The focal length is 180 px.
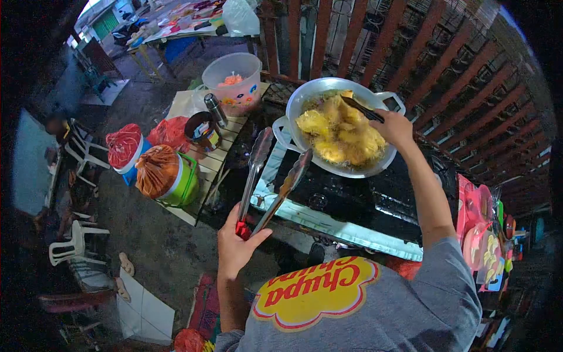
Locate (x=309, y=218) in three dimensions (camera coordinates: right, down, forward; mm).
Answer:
(68, 119, 587)

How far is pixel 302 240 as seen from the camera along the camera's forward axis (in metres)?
1.243

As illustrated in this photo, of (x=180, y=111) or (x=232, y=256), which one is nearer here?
(x=232, y=256)

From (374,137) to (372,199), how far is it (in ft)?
0.600

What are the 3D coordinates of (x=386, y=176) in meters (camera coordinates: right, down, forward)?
(0.301, -0.018, 0.495)

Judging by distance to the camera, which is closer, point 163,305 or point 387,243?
point 387,243

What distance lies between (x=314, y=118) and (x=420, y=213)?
0.368m

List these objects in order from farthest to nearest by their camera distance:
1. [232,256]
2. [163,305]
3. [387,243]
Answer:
[163,305] → [387,243] → [232,256]

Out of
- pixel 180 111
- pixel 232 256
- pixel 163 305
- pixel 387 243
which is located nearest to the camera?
pixel 232 256

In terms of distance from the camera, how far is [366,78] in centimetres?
104.9

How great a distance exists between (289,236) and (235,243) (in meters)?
0.988

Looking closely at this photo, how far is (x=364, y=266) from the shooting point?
253mm

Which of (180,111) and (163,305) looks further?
(163,305)

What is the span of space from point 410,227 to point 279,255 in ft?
2.996

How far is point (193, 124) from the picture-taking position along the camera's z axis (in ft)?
2.705

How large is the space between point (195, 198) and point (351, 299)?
0.818m

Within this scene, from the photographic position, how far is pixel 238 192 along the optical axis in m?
1.286

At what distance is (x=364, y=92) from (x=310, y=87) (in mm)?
180

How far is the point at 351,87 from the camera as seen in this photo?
494 mm

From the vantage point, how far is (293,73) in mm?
1147

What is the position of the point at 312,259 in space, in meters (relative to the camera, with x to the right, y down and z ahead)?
(0.173, 0.541, 1.188)

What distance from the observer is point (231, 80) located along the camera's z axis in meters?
0.870

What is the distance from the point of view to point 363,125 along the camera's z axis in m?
0.475
